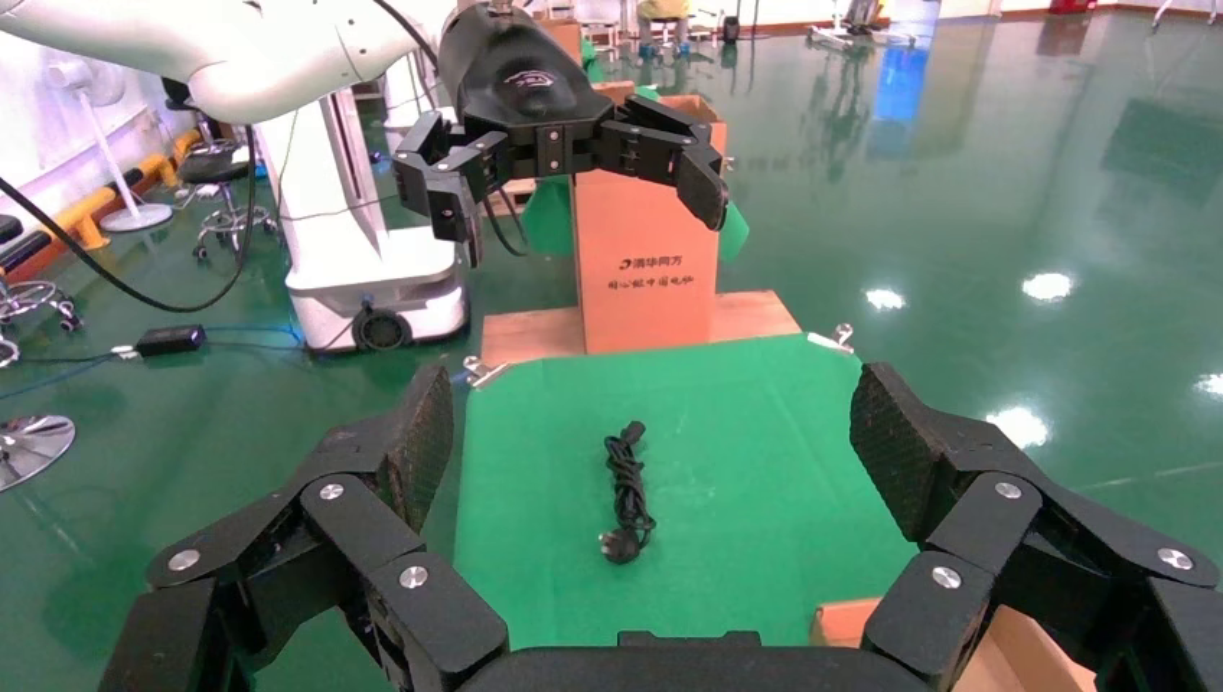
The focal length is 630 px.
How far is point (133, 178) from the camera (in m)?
3.719
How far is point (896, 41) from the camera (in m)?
5.097
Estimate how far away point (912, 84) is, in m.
4.357
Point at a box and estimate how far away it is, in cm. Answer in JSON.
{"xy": [648, 248], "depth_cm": 177.3}
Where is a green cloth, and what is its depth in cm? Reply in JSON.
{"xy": [775, 541], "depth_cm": 69.7}
